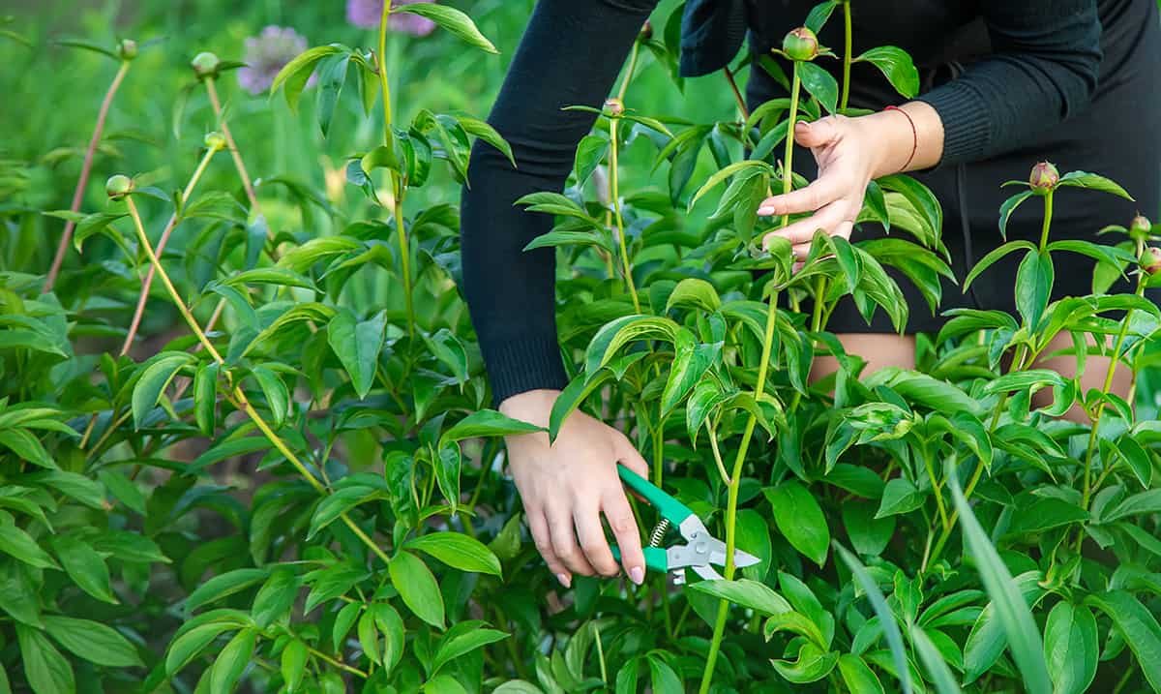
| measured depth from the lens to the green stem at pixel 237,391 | 1.63 m |
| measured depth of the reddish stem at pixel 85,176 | 2.01 m |
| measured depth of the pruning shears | 1.52 m |
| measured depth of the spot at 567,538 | 1.55 m |
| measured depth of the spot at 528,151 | 1.62 m |
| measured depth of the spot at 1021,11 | 1.60 m |
